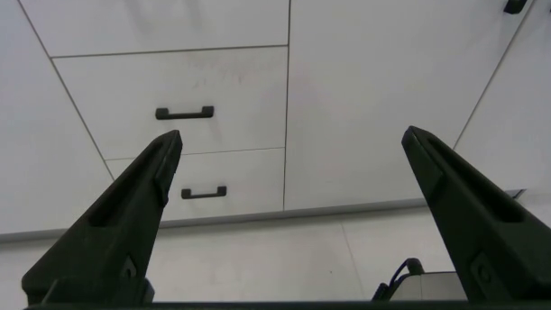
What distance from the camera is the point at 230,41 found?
1.534 ft

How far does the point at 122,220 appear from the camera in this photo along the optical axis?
3.19 inches

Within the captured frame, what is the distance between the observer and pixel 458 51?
0.52 meters

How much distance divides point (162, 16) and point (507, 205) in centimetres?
47.4

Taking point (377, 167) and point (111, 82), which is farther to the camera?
point (377, 167)

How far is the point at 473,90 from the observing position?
0.58m

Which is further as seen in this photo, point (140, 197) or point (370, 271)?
point (370, 271)

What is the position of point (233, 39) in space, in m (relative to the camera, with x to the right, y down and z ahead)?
(-0.066, -0.183, 0.465)

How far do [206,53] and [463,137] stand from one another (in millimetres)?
585

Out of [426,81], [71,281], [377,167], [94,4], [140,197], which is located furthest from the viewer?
[377,167]

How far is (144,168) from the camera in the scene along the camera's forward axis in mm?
103

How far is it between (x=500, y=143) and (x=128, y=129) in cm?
82.2

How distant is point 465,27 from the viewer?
49.7 centimetres

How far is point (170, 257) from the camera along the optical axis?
2.537 feet

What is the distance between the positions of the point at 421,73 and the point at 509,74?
18.3cm

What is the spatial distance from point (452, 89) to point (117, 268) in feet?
2.15

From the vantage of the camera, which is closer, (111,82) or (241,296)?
(111,82)

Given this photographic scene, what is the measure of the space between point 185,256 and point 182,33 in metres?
0.57

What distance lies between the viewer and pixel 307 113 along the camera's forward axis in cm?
57.4

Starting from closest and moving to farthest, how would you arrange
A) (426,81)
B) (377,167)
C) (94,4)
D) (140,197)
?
(140,197) → (94,4) → (426,81) → (377,167)

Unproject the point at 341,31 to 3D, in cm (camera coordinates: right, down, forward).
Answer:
(10.7, -19.9, 47.6)

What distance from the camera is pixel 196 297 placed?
705 mm

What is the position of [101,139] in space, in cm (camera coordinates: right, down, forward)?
(-33.5, -3.1, 56.4)
